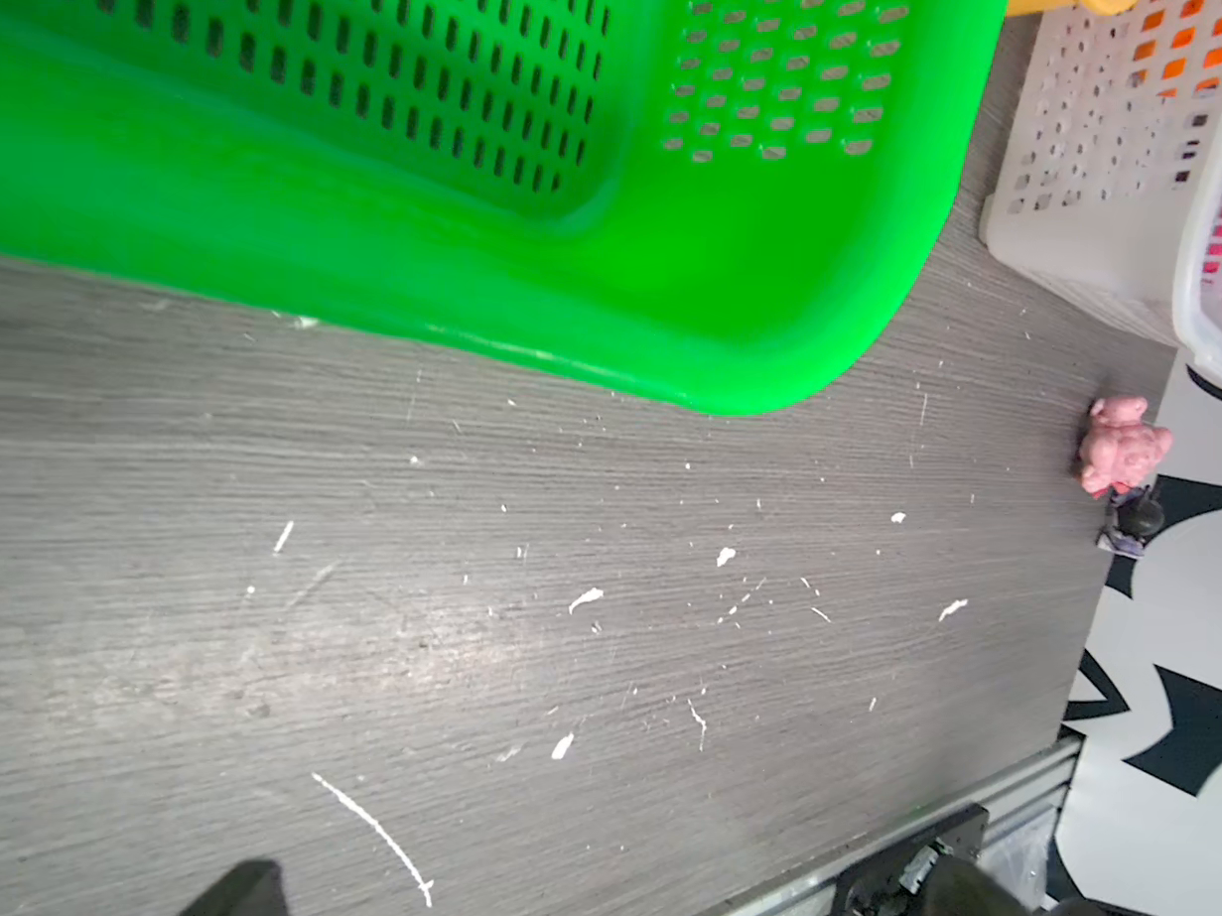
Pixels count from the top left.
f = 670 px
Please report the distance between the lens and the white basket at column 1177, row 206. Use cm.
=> 25.6 centimetres
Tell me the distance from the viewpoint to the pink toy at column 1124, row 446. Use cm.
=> 46.9 centimetres
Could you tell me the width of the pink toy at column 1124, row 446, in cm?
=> 6.2 centimetres
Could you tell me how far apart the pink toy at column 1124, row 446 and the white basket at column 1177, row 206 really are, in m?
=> 0.268 metres
